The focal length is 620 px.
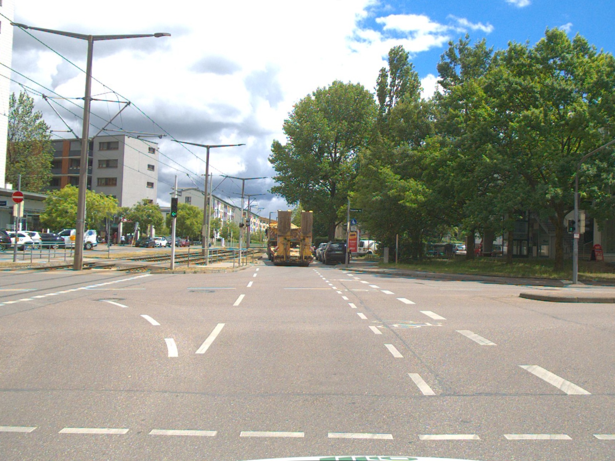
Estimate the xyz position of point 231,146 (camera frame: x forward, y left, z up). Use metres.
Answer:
(56.85, 6.89, 7.34)

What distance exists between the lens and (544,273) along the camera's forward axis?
103ft

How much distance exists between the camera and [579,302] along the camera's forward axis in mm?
15822

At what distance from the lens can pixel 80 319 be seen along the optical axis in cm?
1137

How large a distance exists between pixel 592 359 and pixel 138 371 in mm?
5608

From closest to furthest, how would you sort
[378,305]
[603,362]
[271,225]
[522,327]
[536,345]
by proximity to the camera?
1. [603,362]
2. [536,345]
3. [522,327]
4. [378,305]
5. [271,225]

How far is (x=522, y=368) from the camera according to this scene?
23.8 ft

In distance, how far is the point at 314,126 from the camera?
75830 mm

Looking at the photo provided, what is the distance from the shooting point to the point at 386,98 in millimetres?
73196

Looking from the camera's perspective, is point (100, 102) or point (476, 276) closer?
point (100, 102)

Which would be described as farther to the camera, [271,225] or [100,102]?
[271,225]

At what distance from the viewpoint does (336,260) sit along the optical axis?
153 feet

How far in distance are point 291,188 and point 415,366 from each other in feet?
228

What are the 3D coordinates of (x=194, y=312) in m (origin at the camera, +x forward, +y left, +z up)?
(12.70, 2.28, -1.57)

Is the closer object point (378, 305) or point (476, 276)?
point (378, 305)

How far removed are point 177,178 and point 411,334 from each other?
747 inches

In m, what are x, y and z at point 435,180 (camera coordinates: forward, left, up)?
(39.27, -8.18, 3.04)

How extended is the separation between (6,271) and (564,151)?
89.3ft

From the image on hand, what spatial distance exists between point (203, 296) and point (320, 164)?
198 feet

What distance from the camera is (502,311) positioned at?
44.7ft

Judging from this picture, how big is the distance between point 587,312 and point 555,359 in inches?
240

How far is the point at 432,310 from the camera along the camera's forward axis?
13487 millimetres

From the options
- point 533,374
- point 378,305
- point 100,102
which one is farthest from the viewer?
point 100,102
